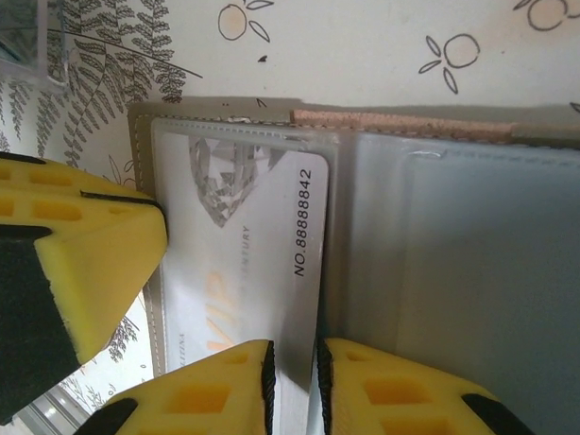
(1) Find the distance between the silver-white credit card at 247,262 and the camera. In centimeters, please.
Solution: Roughly 9.6 cm from the viewpoint.
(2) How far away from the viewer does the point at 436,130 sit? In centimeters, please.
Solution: 6.9 cm, roughly.
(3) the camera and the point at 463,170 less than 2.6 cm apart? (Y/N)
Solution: N
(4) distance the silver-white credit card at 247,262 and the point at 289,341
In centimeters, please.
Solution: I'd say 2.3 cm.
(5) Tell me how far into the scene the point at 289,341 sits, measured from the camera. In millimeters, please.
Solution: About 94 mm from the camera.
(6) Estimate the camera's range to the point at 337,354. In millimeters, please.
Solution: The camera is 79 mm from the point at 337,354.
